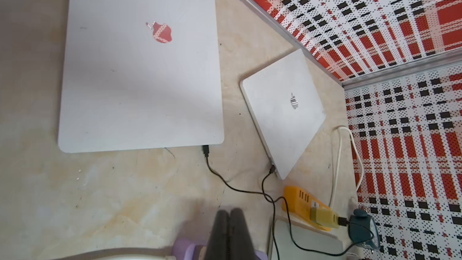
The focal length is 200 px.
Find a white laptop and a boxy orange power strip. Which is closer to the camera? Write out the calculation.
White laptop: at (141, 89), depth ≈ 26.0 cm
Boxy orange power strip: at (312, 212), depth ≈ 42.9 cm
Comparison: 26.0 < 42.9
Answer: white laptop
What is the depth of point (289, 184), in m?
0.456
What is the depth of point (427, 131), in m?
0.670
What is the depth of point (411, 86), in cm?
73.0
